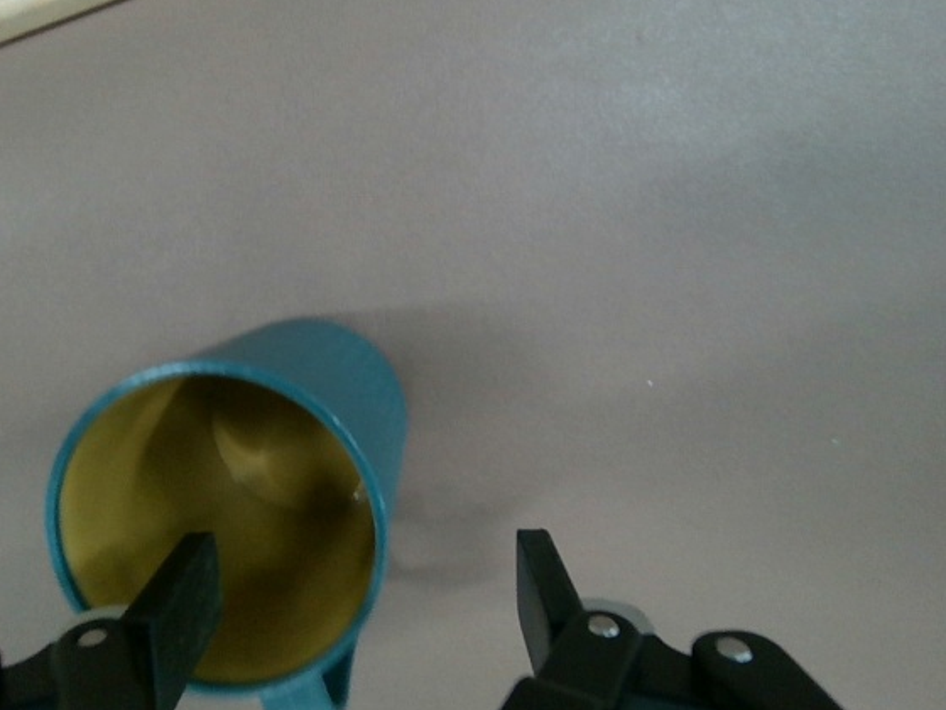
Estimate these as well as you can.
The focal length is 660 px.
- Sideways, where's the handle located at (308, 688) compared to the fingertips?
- 1.4cm to the left
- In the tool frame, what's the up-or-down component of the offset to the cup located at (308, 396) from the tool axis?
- 4.5cm up
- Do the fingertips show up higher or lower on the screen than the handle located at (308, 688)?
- higher
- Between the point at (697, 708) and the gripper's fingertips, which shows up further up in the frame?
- the gripper's fingertips
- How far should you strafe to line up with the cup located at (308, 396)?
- 1.1cm to the left
